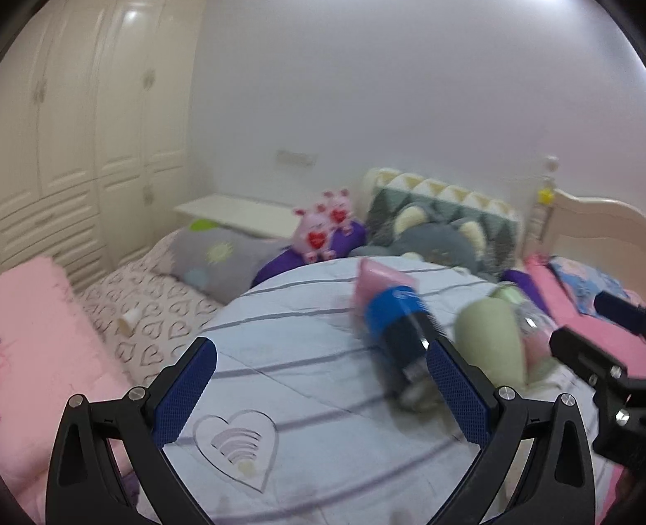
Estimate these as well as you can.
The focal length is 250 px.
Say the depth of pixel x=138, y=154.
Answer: Depth: 124.2 cm.
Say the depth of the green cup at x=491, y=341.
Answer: Depth: 18.5 cm.
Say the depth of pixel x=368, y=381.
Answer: Depth: 21.0 cm.
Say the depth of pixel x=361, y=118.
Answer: Depth: 107.6 cm.
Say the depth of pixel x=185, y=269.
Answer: Depth: 98.2 cm.
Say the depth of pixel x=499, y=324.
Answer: Depth: 19.5 cm.
